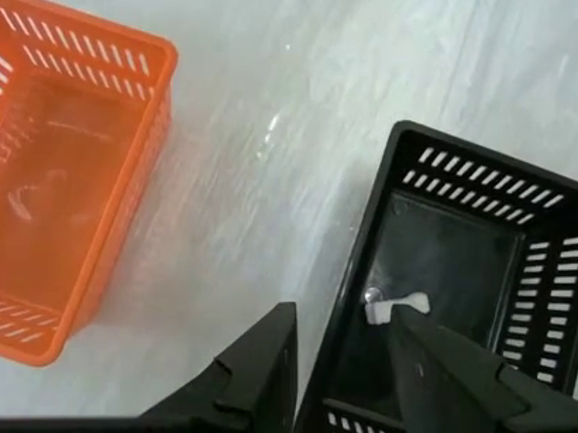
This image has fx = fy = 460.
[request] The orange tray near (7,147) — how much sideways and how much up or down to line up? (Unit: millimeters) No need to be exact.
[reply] left 169 millimetres, up 22 millimetres
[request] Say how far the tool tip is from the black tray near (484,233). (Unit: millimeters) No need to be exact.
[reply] 174 millimetres
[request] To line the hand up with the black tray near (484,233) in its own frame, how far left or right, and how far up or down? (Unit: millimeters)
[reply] right 90 millimetres, down 26 millimetres
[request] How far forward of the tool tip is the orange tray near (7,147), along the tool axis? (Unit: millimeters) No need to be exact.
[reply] 148 millimetres
